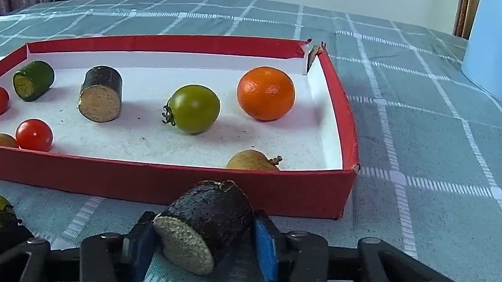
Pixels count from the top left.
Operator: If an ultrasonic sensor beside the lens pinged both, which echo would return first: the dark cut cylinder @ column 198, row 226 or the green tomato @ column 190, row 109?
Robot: the dark cut cylinder
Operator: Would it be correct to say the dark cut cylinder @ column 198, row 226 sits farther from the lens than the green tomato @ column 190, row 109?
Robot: no
